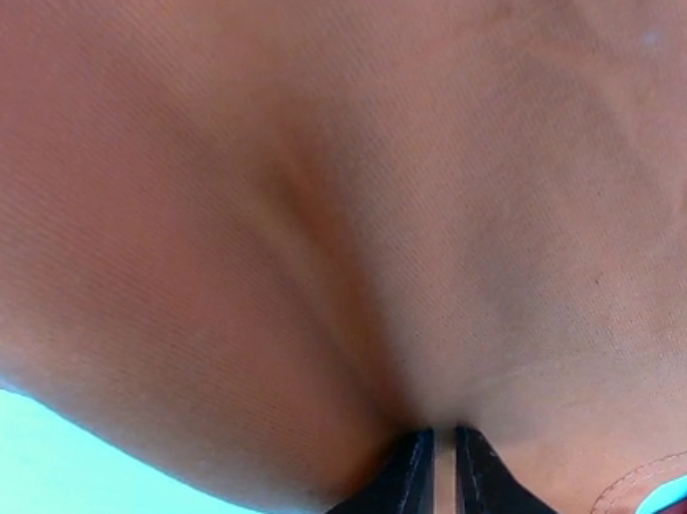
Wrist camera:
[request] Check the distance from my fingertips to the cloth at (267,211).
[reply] roughly 7.5cm
